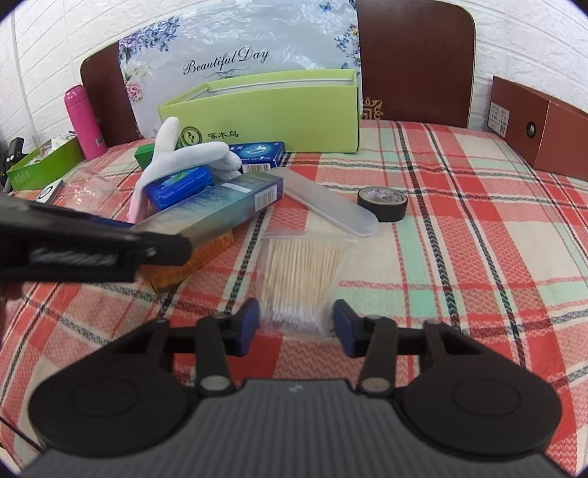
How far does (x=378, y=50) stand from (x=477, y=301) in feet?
1.340

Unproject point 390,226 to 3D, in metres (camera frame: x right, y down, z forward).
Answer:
(0.084, -0.010, 0.231)

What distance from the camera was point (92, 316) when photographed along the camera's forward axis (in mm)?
177

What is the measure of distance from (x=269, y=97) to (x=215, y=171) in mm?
131

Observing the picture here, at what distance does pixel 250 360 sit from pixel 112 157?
0.532m

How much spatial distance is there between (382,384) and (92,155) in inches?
28.42

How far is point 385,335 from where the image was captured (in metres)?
0.081

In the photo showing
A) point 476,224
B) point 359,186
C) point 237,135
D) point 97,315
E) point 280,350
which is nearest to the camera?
point 280,350

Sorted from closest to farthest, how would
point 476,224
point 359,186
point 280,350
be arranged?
1. point 280,350
2. point 476,224
3. point 359,186

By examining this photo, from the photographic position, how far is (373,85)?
1.327 ft

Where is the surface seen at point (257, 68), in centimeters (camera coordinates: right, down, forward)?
(-6.5, -29.7, 41.1)

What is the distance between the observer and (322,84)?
0.406 metres

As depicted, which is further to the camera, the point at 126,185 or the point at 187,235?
the point at 126,185

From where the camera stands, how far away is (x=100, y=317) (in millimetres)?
176

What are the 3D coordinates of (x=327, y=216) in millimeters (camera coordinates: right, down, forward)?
(30, -19, 241)

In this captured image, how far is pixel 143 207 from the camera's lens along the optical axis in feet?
0.747

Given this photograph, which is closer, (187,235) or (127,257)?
(127,257)

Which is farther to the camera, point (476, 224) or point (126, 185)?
point (126, 185)

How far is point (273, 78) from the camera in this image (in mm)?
414

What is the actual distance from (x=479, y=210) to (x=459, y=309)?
131 mm

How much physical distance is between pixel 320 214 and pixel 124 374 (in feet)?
0.694

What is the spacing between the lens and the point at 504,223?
217mm

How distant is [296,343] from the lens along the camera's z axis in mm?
150
